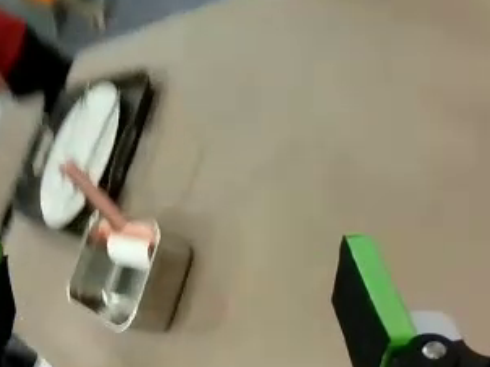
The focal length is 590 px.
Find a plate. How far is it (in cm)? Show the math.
Position in the image: (88, 133)
Opposite edges: (48, 226), (110, 83)
Apparent size = √((110 − 48)² + (226 − 83)²) = 156 px
True size ≈ 26.7 cm
Distance = focal length × true size / apparent size = 590 × 26.7 / 156 = 101.0 cm
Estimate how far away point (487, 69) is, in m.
0.434
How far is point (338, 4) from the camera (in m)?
0.628
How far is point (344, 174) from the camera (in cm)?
51.8
